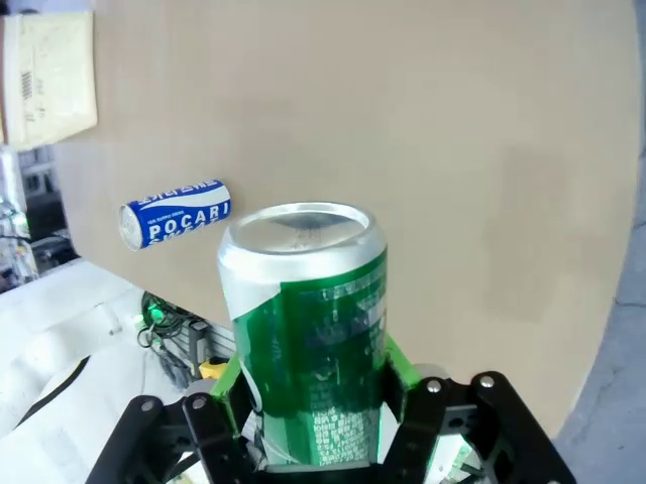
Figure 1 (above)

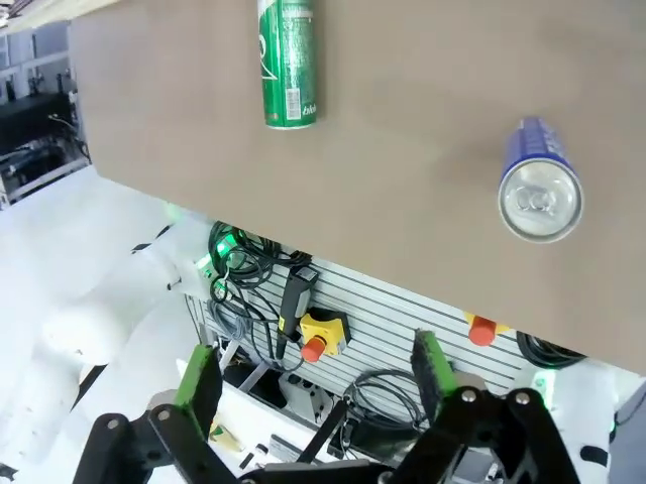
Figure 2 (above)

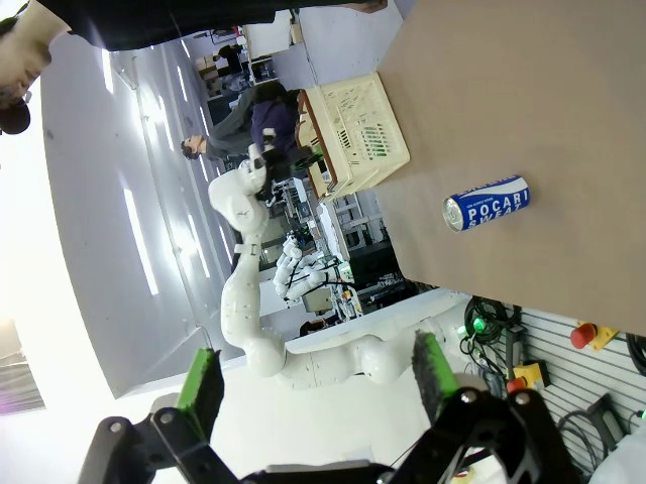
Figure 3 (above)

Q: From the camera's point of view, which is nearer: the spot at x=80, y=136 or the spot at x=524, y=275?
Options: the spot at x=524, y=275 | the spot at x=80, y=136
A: the spot at x=524, y=275
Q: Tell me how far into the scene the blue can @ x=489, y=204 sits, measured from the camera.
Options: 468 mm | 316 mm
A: 468 mm
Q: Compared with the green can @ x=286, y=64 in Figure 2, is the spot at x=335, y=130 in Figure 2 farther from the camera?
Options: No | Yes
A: Yes
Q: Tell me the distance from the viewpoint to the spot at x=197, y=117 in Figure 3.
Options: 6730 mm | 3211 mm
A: 6730 mm
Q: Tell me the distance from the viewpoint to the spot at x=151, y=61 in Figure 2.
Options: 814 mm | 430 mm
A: 430 mm
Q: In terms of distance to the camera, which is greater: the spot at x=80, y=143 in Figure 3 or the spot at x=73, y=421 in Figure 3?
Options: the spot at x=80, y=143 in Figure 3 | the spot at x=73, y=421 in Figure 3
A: the spot at x=80, y=143 in Figure 3
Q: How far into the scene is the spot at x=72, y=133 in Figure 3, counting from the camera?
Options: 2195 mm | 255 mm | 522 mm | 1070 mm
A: 2195 mm
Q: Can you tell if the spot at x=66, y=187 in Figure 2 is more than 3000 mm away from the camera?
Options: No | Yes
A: No
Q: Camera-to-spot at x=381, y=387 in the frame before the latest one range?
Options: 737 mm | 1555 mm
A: 737 mm
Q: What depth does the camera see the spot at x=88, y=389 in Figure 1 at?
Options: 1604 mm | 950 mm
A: 1604 mm
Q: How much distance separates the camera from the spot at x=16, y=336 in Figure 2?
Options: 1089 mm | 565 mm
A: 1089 mm
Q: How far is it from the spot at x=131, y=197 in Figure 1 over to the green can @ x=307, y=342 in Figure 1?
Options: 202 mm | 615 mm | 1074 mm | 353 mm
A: 615 mm
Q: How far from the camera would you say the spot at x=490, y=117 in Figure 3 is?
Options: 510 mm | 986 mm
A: 510 mm
